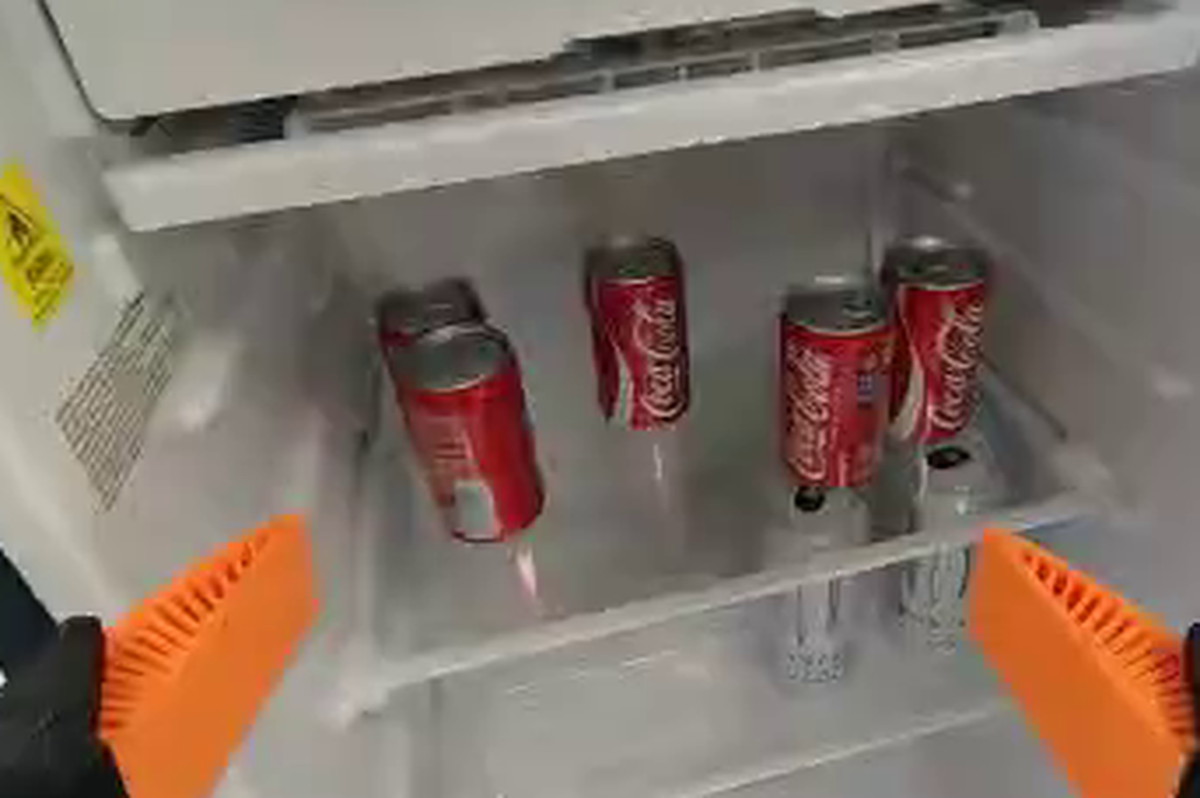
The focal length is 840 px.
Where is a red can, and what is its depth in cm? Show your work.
Position in the image: (631, 274)
Endpoints: (630, 238), (644, 430)
Span in the image = √((644 - 630)² + (430 - 238)²) = 193 px
Actual span ≈ 11.4 cm
Depth = focal length × actual span / span in the image = 840 × 11.4 / 193 = 49.6 cm
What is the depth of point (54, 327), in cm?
20.7
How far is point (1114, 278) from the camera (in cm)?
39.7
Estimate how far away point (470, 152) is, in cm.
24.3
